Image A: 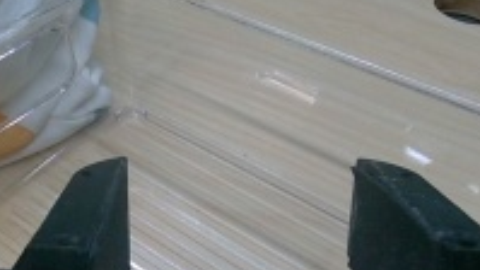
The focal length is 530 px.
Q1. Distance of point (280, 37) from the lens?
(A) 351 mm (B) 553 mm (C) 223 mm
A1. (A) 351 mm

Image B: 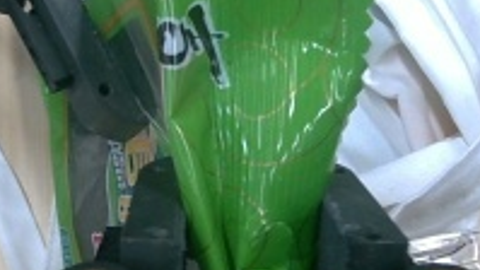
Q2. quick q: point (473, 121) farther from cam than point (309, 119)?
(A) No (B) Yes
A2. (B) Yes

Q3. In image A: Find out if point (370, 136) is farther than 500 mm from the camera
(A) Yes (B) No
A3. (B) No

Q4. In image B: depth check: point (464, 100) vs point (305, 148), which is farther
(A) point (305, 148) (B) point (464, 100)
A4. (B) point (464, 100)

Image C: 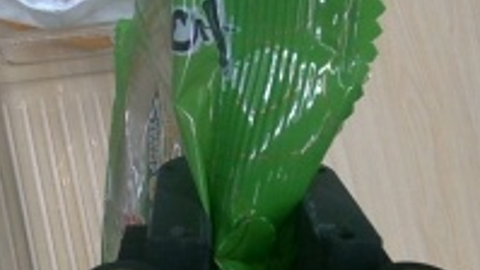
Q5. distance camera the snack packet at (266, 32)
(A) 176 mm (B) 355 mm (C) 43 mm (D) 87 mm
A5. (D) 87 mm

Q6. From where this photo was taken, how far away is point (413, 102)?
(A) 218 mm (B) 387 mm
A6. (B) 387 mm

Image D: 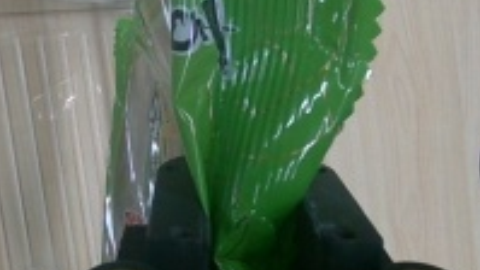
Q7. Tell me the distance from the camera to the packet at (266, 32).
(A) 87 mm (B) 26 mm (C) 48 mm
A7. (A) 87 mm

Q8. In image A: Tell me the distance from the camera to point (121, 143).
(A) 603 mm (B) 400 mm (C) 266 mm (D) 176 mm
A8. (C) 266 mm

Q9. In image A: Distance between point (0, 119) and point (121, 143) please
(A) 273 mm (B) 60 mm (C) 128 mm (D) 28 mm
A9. (B) 60 mm

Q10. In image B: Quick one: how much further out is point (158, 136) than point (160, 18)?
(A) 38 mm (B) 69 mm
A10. (A) 38 mm

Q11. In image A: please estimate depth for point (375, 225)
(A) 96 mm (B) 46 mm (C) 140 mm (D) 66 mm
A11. (A) 96 mm

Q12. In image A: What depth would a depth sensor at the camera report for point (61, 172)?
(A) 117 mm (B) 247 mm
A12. (B) 247 mm

